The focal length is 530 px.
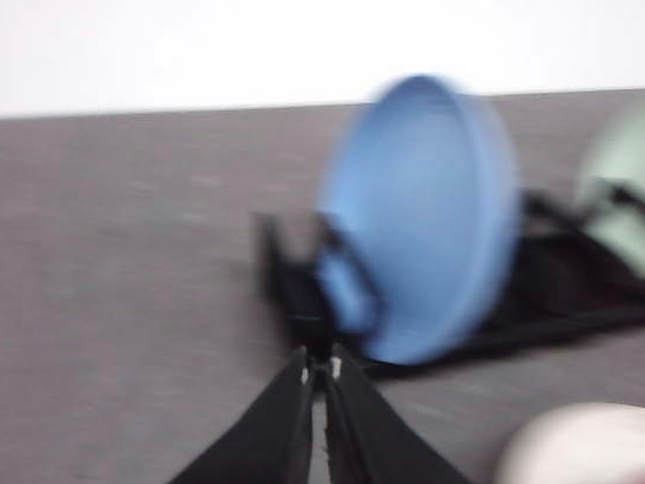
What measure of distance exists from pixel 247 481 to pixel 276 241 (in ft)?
1.034

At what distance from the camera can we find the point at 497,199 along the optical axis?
0.967 feet

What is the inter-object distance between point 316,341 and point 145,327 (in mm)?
146

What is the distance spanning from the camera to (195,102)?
0.739 m

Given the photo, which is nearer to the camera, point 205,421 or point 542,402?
point 205,421

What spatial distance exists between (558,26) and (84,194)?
72.3 centimetres

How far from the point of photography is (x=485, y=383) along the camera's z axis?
0.387 m

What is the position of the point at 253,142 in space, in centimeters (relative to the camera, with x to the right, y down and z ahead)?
(-8.8, -12.6, 67.1)

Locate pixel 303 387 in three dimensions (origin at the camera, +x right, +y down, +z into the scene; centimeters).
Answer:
(-0.4, 2.8, 10.3)

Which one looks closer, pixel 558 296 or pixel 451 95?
pixel 451 95

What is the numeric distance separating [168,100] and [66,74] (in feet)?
0.417

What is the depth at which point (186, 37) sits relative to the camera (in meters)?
0.686

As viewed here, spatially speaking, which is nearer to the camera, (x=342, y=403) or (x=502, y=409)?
(x=342, y=403)

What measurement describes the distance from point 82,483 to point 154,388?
2.88 inches

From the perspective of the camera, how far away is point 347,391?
101 millimetres

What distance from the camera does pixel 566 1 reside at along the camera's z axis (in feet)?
2.628

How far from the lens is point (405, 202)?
1.321 feet

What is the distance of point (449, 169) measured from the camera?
0.356 meters

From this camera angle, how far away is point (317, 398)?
109 mm

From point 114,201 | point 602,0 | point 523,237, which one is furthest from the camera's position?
point 602,0

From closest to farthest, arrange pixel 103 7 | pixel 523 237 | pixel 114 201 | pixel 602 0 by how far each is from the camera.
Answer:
pixel 523 237 → pixel 114 201 → pixel 103 7 → pixel 602 0

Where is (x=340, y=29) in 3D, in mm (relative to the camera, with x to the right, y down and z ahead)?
(24, -292, 733)

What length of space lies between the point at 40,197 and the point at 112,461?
1.084 ft
